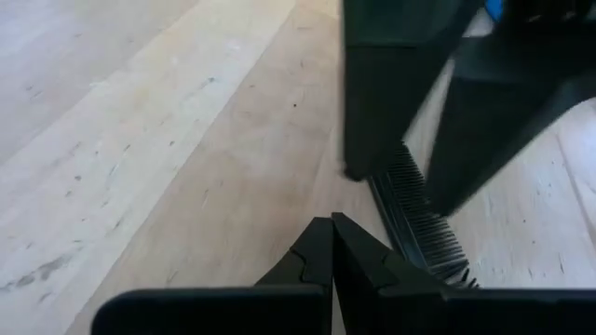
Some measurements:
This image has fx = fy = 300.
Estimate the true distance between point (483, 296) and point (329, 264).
It comes to 38 mm.
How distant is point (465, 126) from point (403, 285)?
About 59 mm.
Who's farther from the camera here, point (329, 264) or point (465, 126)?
point (465, 126)
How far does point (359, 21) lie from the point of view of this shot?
Depth: 61 mm.
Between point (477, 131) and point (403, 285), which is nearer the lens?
Point (403, 285) is in front.
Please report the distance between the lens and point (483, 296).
35 mm from the camera.
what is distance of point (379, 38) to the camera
The camera is 61 mm from point (379, 38).
